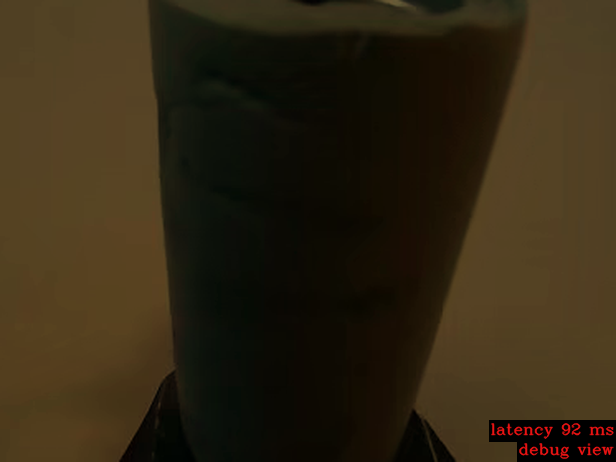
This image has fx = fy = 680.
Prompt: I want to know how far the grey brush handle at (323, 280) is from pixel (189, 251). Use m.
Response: Roughly 0.012 m.

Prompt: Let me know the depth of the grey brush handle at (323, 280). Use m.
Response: Depth: 0.054 m.

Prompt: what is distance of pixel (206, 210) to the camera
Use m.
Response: Approximately 0.054 m.

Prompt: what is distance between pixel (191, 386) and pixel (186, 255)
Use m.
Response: Approximately 0.015 m.

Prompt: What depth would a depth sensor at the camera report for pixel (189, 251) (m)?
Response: Approximately 0.056 m.

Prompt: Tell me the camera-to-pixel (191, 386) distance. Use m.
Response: 0.063 m from the camera.

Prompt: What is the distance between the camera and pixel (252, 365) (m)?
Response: The camera is 0.057 m from pixel (252, 365).

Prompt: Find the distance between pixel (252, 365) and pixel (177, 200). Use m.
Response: Looks like 0.015 m.

